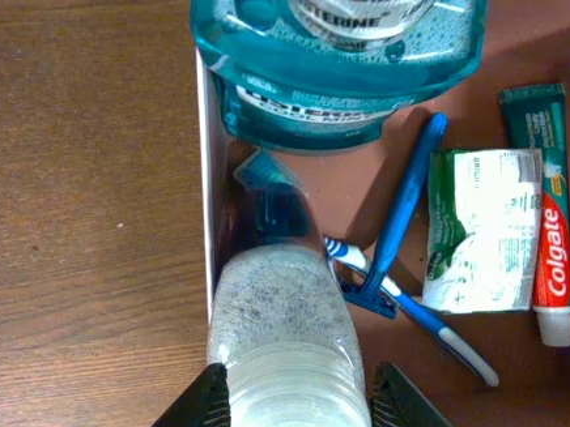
Identify whether the toothpaste tube at (532, 103) is left or right of the gripper in the image.
Answer: right
Quick one: depth of the toothpaste tube at (532, 103) in centimetres? Digits only.
Answer: 23.3
Along the approach axis only, how far from the fingertips to the teal mouthwash bottle in centimetres? Digits only.
Answer: 3.8
Is the pointing axis of your fingers within 2 cm of the toothbrush at (344, 252)? Yes or no?
Answer: No.
